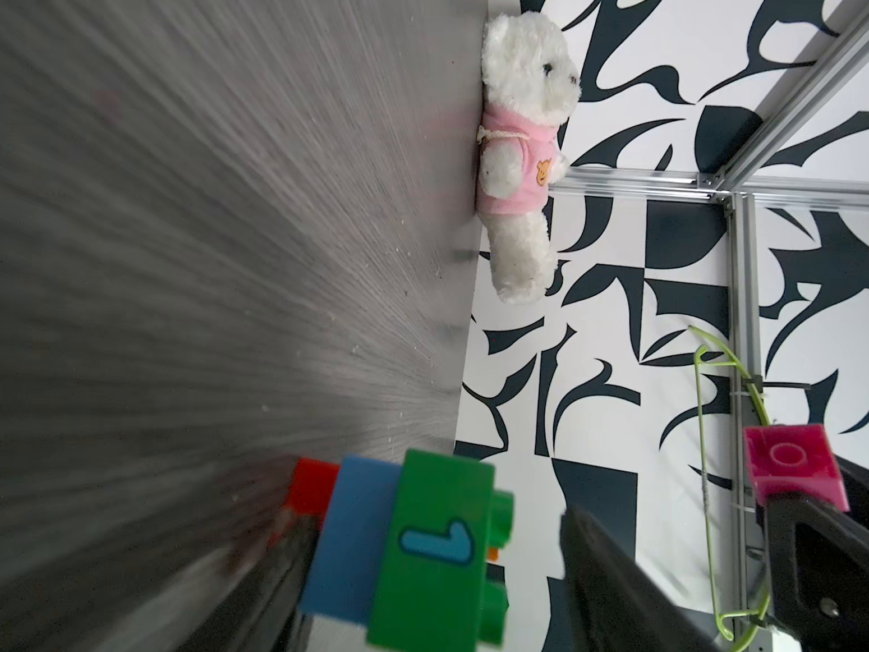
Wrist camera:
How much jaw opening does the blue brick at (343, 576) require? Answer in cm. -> The blue brick at (343, 576) measures 1.4 cm across.
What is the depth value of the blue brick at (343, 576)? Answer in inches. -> Seen from the camera, the blue brick at (343, 576) lies at a depth of 3.2 in.
